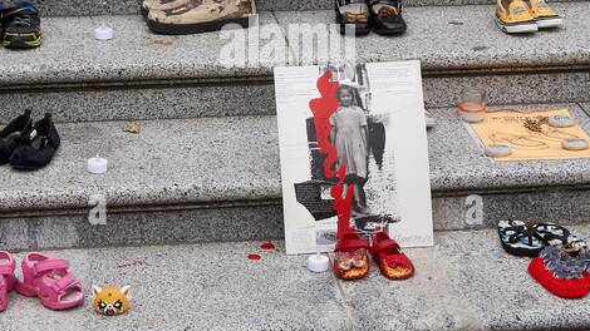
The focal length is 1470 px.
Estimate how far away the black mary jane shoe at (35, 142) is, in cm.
416.8
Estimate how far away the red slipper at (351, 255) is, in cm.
402.3
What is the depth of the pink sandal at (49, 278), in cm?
386.5
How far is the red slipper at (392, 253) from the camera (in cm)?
403.5
